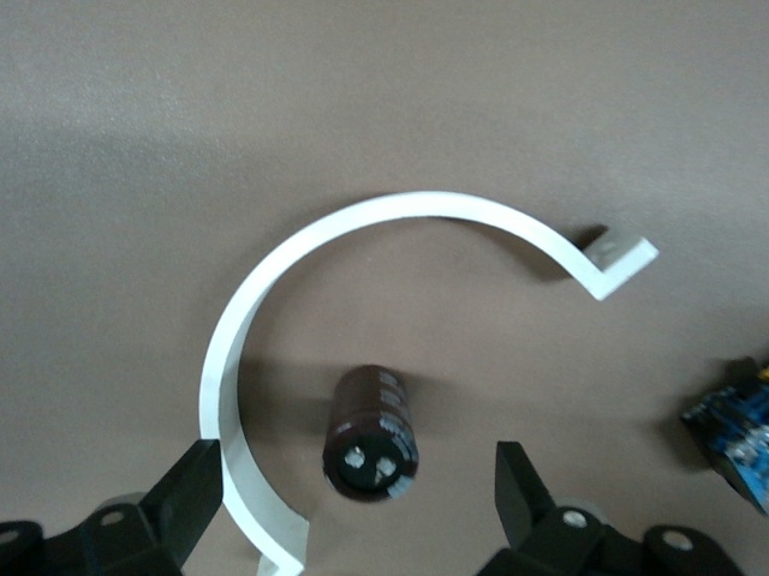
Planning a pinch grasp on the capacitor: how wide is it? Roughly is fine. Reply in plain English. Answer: Just about 3 centimeters.
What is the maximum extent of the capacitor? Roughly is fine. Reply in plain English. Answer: 5 centimeters.
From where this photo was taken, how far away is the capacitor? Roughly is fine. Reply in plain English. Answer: The camera is 14 centimeters from the capacitor.
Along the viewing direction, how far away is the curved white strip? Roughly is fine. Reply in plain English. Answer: It's about 15 centimeters away.
